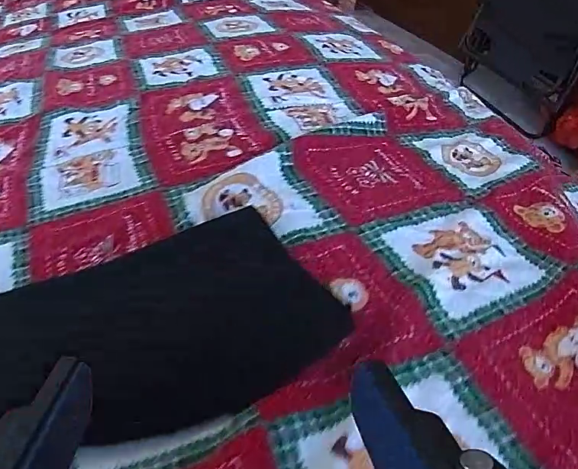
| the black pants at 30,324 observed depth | 22 centimeters. |
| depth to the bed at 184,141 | 36 centimeters. |
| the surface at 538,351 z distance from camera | 20 centimeters. |
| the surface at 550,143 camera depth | 160 centimeters. |
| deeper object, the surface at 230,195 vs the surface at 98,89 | The surface at 98,89. |
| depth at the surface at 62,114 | 38 centimeters. |
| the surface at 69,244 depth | 27 centimeters. |
